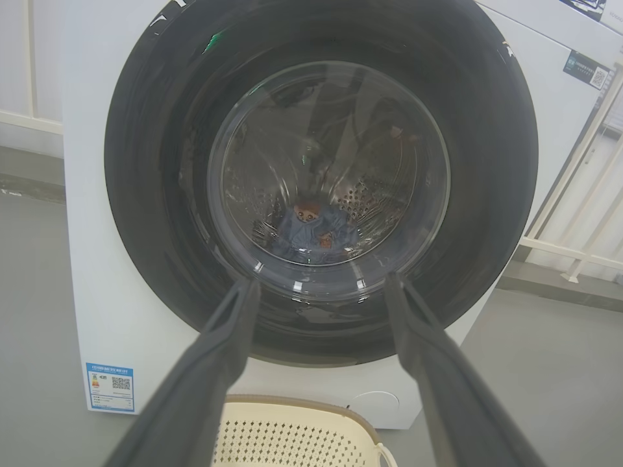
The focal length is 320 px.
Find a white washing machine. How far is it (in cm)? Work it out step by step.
Location: (274, 117)
Opposite edges: (68, 214), (533, 214)
Size in the image = 533 - 68 = 465 px
Physical size ≈ 53.4 cm
Distance from the camera = focal length * physical size / size in the image = 320 * 53.4 / 465 = 36.7 cm
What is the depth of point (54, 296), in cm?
67.9
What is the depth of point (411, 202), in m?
0.416
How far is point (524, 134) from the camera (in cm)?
32.6
